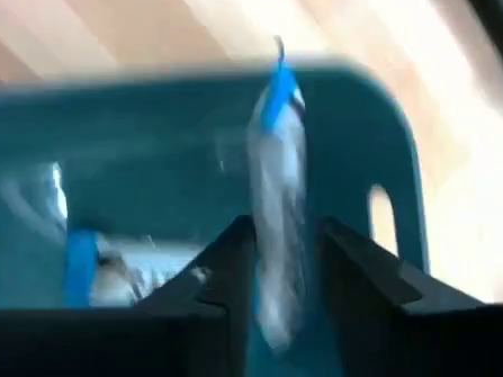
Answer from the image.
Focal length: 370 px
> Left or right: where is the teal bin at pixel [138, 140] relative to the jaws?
Left
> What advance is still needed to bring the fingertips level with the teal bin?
6.6 cm
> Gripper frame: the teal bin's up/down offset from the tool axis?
Up by 1.1 cm
